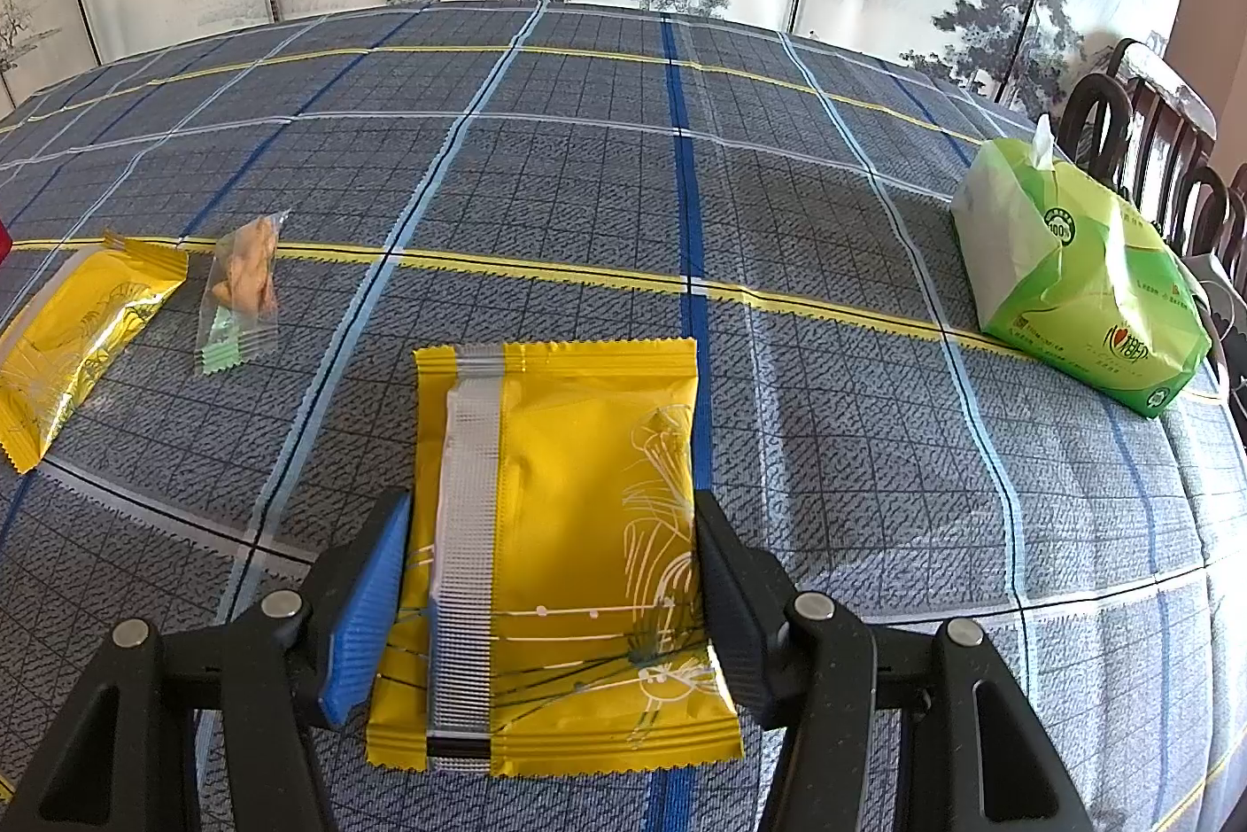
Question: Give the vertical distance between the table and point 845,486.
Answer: Roughly 0 millimetres

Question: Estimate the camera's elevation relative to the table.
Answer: Roughly 120 millimetres

